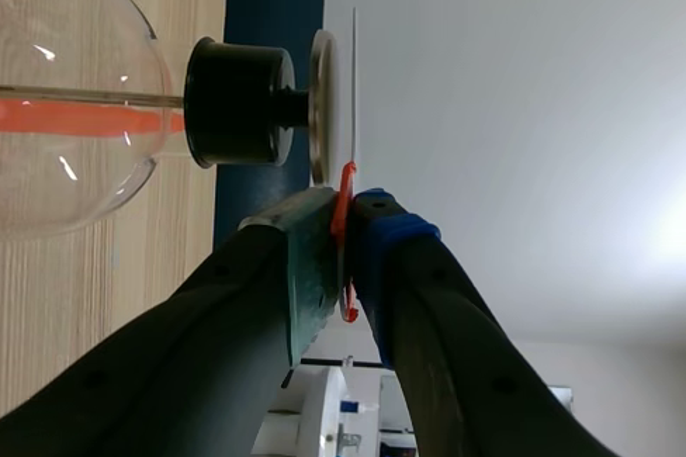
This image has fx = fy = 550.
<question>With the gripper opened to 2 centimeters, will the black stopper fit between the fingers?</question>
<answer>No.</answer>
